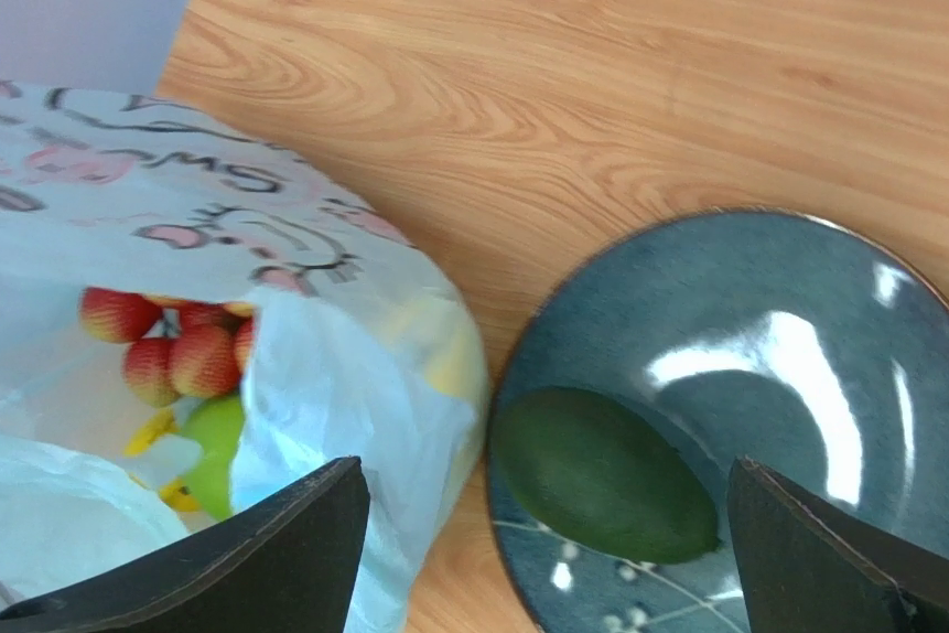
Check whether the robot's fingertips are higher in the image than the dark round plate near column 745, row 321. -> no
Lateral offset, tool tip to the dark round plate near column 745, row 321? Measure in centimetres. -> 8.4 cm right
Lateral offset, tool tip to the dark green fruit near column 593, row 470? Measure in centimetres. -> 1.8 cm right
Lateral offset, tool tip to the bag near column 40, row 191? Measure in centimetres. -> 18.3 cm left
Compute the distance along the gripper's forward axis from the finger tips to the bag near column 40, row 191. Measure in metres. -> approximately 0.135 m
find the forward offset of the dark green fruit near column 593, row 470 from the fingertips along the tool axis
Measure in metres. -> approximately 0.070 m
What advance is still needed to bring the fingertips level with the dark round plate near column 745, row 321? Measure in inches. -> approximately 5.3 in
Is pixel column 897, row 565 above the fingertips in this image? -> no
